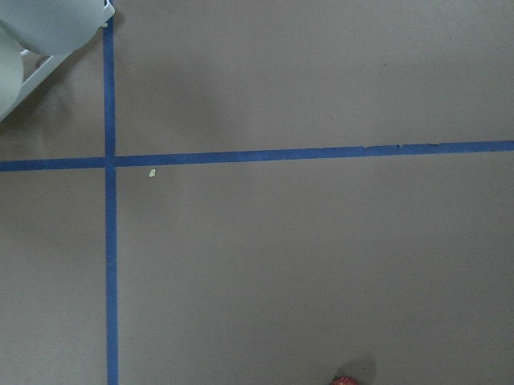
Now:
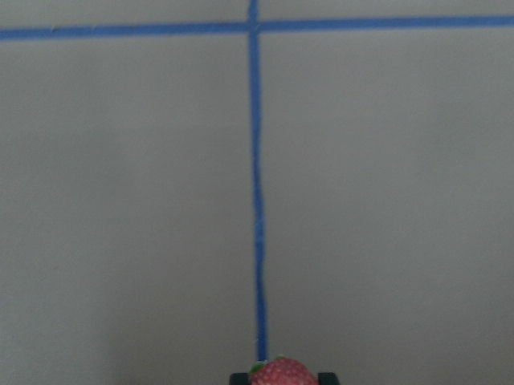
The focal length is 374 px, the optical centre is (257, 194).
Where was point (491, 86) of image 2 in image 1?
out of view
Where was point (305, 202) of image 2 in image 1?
out of view
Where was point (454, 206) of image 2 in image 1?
out of view
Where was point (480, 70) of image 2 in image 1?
out of view
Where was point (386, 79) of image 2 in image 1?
out of view
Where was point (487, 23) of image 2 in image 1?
out of view
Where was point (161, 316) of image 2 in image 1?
out of view
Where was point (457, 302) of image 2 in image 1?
out of view
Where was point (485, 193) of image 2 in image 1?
out of view
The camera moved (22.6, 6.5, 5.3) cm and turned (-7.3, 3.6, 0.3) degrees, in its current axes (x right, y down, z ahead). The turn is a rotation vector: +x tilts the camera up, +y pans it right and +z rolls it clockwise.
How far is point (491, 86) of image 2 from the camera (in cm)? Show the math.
Match in image 1: out of view, so can't triangulate
Depth ≈ 31.9 cm
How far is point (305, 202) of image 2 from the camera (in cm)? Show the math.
Match in image 1: out of view, so can't triangulate
Depth ≈ 31.6 cm
